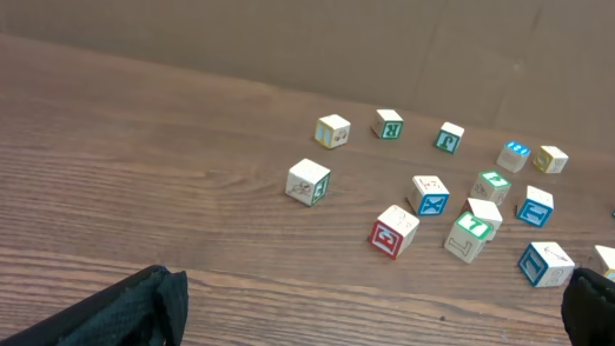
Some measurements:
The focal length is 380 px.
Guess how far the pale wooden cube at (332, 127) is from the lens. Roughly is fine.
458 millimeters.
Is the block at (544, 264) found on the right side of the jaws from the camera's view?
Yep.
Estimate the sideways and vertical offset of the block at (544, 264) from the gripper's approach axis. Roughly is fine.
Right 163 millimeters, then down 164 millimeters.
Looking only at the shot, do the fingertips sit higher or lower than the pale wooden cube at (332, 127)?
Lower.
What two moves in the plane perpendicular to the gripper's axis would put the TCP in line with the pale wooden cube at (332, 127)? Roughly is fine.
Left 34 millimeters, then down 101 millimeters.
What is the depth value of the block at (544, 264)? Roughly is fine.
338 millimeters.
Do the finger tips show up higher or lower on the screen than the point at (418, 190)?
Lower.
